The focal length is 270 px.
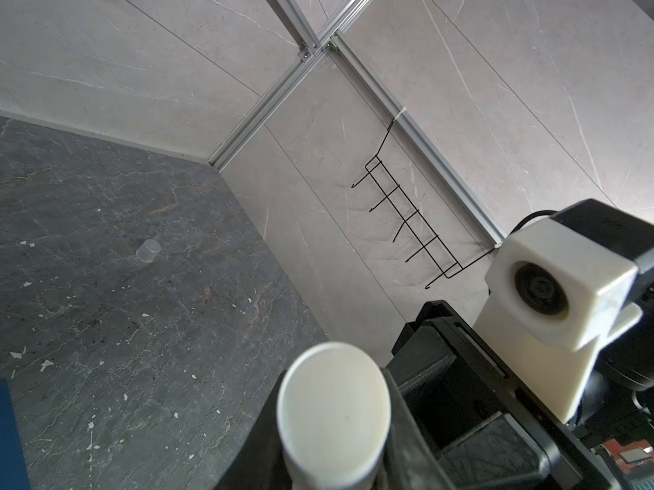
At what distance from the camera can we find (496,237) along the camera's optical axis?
61.0cm

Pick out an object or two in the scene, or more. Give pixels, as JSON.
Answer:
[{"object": "small clear cap", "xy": [149, 250]}]

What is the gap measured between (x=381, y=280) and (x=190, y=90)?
0.617 metres

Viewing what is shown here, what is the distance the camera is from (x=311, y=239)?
789 mm

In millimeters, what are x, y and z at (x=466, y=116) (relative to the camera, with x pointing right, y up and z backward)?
(335, 287, -628)

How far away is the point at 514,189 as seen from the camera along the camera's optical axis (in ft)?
2.001

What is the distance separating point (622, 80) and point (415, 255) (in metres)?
0.538

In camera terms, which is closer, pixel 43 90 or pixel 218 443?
pixel 218 443

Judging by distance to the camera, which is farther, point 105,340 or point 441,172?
point 441,172

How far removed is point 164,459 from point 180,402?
58 millimetres

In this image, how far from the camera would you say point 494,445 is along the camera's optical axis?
10.5 cm

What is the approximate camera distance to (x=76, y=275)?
35.8 cm

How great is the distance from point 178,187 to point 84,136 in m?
0.170

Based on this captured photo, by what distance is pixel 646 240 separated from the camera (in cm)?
8.0

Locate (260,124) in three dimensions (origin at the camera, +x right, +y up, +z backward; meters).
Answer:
(-0.192, 0.334, -0.797)

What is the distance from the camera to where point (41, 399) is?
0.275 metres

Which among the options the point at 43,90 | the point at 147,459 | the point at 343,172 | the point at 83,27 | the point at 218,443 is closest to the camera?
the point at 147,459

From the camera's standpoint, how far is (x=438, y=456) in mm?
104
